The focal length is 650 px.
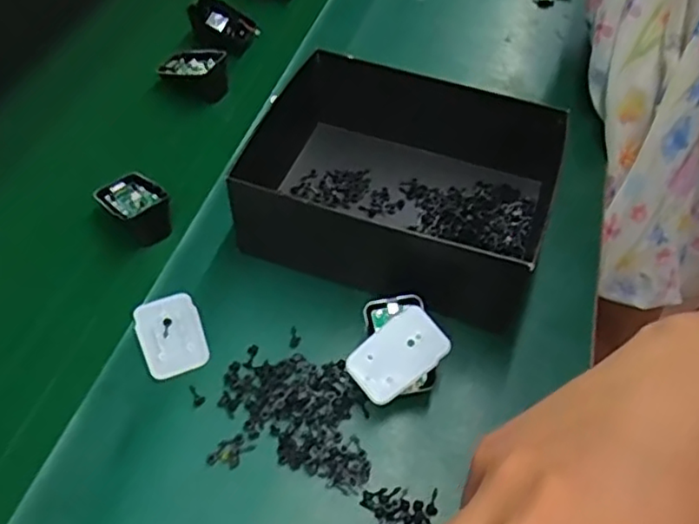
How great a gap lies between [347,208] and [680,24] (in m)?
0.332

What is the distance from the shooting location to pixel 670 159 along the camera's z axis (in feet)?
1.859

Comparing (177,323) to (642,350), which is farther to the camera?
(177,323)

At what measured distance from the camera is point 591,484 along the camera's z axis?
0.610 feet

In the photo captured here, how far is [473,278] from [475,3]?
0.486m

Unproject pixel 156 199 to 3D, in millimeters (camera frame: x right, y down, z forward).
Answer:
(-159, -51, 544)

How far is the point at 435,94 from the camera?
567 mm

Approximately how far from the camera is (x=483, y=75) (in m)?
0.725

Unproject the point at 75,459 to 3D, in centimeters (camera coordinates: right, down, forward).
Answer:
(-17.8, 12.8, 42.9)

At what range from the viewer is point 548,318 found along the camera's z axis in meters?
0.513

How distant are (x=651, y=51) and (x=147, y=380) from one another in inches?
20.73

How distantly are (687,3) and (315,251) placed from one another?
381 millimetres

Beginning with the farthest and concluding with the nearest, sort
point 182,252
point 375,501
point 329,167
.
point 329,167, point 182,252, point 375,501

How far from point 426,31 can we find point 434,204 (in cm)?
29.6

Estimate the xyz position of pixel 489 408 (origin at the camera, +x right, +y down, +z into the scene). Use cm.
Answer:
(10.1, 10.6, 46.5)

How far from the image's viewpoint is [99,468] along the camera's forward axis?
0.427 meters

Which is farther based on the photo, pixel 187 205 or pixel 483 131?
pixel 187 205

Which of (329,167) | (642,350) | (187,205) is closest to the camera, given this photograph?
(642,350)

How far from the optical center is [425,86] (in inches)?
22.28

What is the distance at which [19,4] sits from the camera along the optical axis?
1704 mm

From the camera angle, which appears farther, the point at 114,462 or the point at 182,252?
the point at 182,252

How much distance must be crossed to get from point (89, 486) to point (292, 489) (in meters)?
0.129

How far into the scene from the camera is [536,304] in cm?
51.1
